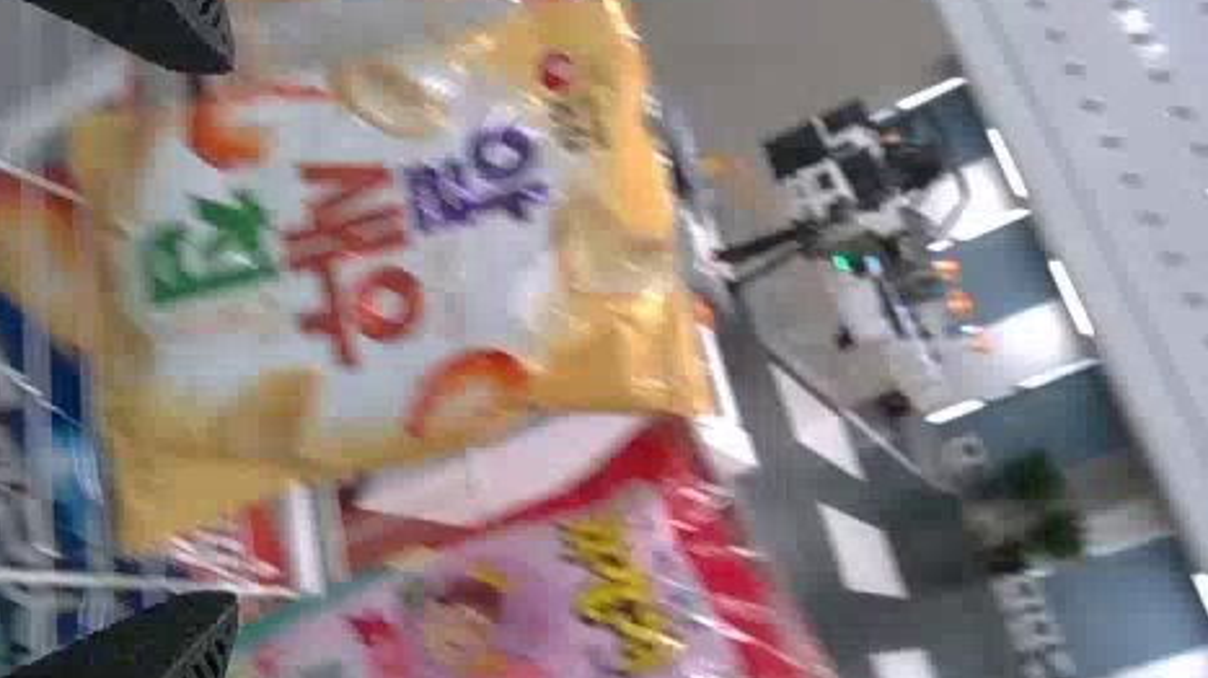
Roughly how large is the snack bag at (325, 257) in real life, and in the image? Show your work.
Physical size ≈ 22.3 cm
Opposite edges: (105, 296), (669, 198)
Size in pixels = √((669 − 105)² + (296 − 198)²) = 572 px
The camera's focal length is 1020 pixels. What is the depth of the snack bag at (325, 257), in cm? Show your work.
Depth = focal length × physical size ÷ size in pixels = 1020 × 22.3 ÷ 572 = 39.8 cm
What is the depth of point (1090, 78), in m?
0.367
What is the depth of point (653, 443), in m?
0.391
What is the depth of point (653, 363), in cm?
39.2
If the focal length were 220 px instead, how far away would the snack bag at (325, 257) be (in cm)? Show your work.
Depth = focal length × physical size ÷ size in pixels = 220 × 22.3 ÷ 572 = 8.6 cm
